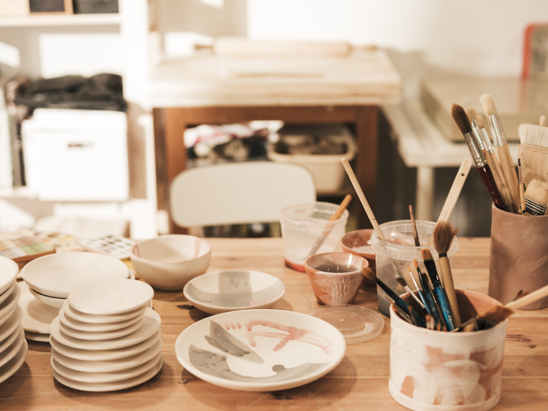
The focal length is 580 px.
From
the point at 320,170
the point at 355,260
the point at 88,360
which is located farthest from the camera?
the point at 320,170

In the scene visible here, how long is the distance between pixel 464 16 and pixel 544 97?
490mm

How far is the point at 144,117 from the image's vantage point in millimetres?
1876

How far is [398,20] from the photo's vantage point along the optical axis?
2065 millimetres

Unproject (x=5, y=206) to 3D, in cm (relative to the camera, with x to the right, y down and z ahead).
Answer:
(-105, 0, 225)

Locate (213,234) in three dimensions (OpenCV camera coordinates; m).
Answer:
(-0.20, 0.10, 1.91)

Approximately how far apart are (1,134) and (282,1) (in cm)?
106

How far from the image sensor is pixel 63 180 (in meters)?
1.84

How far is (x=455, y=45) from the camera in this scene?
2.09 metres

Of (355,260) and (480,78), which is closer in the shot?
(355,260)

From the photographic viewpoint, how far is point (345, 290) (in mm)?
839

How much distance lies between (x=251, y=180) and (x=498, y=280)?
78 cm

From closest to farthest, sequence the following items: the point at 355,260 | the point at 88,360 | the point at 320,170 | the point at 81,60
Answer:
the point at 88,360, the point at 355,260, the point at 320,170, the point at 81,60

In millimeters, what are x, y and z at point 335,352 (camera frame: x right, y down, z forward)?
(73, 176, 687)

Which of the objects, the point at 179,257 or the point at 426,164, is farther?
the point at 426,164

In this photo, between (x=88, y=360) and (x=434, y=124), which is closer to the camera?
(x=88, y=360)

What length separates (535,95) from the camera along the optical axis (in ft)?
5.78

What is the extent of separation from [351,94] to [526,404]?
1.19 meters

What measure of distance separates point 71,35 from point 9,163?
1.72ft

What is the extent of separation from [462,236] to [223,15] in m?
1.27

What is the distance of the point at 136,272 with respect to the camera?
92cm

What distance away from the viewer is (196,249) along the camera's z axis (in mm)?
994

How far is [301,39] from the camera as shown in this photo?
6.86 ft
